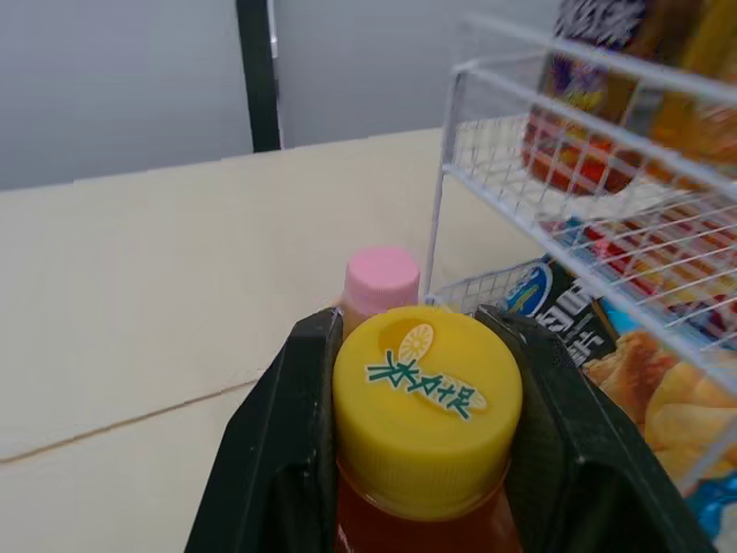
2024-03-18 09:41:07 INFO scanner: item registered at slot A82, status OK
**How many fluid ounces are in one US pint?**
16 fluid ounces

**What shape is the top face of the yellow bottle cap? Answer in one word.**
Round

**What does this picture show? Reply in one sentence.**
A black gripper holds a bottle with a yellow cap above a pale surface, next to a white wire rack holding bottles and packaged goods.

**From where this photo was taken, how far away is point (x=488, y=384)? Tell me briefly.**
It's roughly 7.2 centimeters from the lens.

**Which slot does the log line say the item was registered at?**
Slot A82

